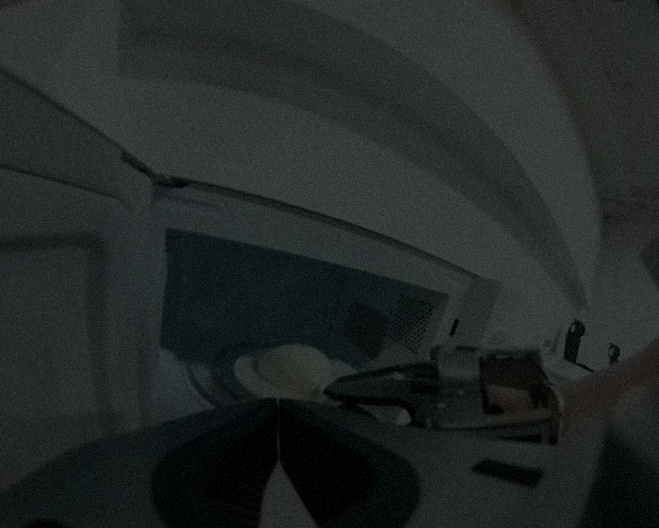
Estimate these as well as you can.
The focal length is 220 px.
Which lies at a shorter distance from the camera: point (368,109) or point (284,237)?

Point (284,237)

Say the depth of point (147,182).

0.089 m

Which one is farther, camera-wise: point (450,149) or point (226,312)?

Point (450,149)

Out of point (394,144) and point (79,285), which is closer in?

Point (79,285)

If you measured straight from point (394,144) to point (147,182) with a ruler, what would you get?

0.642 m

